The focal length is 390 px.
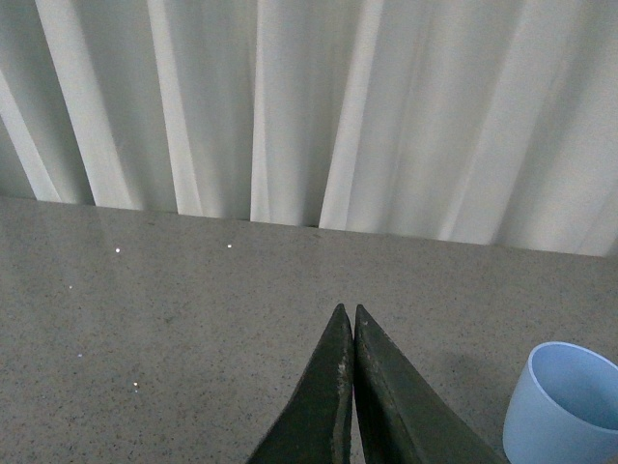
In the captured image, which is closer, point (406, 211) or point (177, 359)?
point (177, 359)

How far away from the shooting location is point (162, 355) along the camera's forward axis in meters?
0.419

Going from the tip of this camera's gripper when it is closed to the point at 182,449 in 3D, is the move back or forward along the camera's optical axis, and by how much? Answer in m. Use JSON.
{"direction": "forward", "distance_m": 0.232}

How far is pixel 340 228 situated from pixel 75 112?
1.496ft

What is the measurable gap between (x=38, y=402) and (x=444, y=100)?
1.922 ft

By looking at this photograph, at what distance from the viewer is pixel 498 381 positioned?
40.6cm

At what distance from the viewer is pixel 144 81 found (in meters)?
0.583

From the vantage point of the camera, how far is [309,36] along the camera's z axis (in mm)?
504

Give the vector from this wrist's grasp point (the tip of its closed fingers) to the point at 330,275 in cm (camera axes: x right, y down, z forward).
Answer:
(2.3, 3.3, 44.8)

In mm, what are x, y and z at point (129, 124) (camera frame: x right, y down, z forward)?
(-287, -182, 616)

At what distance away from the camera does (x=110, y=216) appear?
2.222 feet

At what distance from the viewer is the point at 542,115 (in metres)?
0.521

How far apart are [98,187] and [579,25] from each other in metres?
0.750

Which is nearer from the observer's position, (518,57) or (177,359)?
(177,359)

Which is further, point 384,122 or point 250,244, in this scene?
point 250,244

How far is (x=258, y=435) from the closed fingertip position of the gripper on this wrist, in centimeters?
29.7

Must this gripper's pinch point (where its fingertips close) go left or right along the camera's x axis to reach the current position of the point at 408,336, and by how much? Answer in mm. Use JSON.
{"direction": "right", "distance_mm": 110}

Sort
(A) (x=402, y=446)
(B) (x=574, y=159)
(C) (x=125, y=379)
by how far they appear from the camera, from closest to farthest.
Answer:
(A) (x=402, y=446)
(C) (x=125, y=379)
(B) (x=574, y=159)

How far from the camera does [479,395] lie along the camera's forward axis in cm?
38.9

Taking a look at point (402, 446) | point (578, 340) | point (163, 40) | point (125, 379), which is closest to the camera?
point (402, 446)

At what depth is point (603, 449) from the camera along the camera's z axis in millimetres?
260

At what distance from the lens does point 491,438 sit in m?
0.352

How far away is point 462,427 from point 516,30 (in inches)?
20.81

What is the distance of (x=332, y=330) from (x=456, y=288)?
0.494 meters

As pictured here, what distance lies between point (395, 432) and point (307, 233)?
1.915 feet

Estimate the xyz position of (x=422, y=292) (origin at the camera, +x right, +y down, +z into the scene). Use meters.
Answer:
(0.156, 0.075, 0.525)

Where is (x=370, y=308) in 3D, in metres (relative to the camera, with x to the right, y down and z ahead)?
(0.080, 0.091, 0.495)
